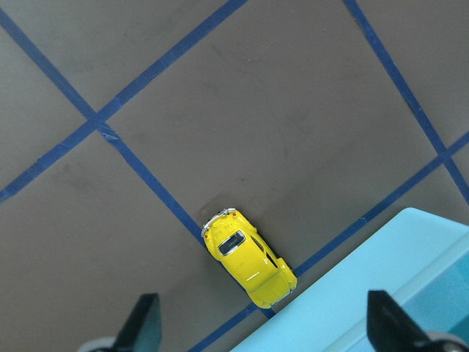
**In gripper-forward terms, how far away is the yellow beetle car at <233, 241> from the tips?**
Approx. 13.7 centimeters.

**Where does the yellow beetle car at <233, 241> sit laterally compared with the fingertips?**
Best guess: 1.5 centimeters to the left.

